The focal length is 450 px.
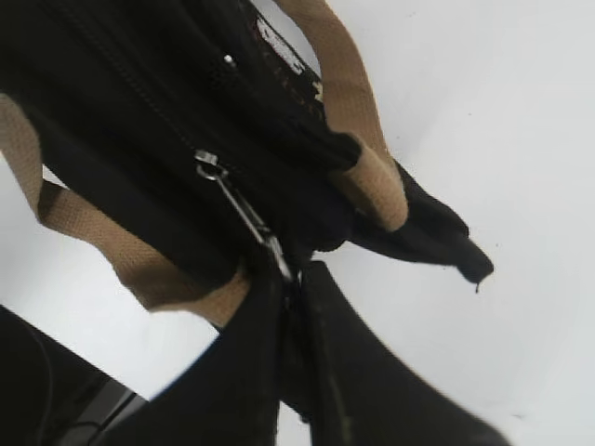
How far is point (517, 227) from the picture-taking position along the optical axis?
35.5 centimetres

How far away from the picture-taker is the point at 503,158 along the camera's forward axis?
1.136 ft

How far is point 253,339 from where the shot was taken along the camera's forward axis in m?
0.083

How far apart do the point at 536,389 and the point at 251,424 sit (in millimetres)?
393

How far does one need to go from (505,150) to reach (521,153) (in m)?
0.013

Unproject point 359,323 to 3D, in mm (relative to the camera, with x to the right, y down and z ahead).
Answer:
(12, 23, 89)

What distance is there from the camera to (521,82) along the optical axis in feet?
1.118

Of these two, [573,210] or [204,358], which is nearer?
[204,358]

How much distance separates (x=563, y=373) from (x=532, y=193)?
153mm

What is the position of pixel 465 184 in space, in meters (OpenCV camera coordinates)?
(0.125, -0.016, 0.344)

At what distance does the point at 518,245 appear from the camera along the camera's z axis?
35.7cm

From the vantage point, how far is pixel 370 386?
0.068 m

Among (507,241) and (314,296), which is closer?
(314,296)

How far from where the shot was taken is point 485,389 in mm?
367

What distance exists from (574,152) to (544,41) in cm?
8.7

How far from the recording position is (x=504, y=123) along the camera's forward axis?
343 mm

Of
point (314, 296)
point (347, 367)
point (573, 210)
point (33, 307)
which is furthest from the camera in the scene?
point (573, 210)
